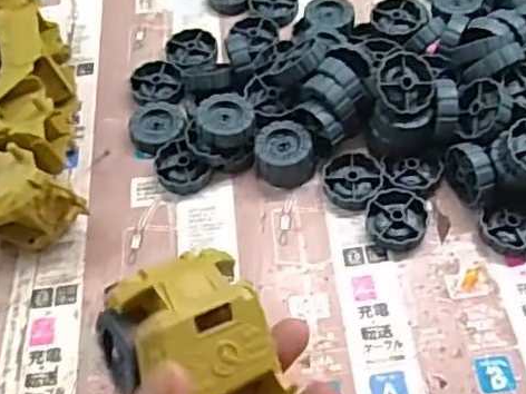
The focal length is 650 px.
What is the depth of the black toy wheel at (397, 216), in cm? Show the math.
Edge pixels: (396, 187), (396, 254)
True span ≈ 4.2 cm
Span in pixels = 254 - 187 = 67 px
Depth = focal length · true span / span in pixels = 650 · 4.2 / 67 = 40.7 cm
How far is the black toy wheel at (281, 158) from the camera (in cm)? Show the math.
Edge pixels: (284, 120), (284, 189)
True span ≈ 4.6 cm
Span in pixels = 189 - 120 = 69 px
Depth = focal length · true span / span in pixels = 650 · 4.6 / 69 = 43.3 cm
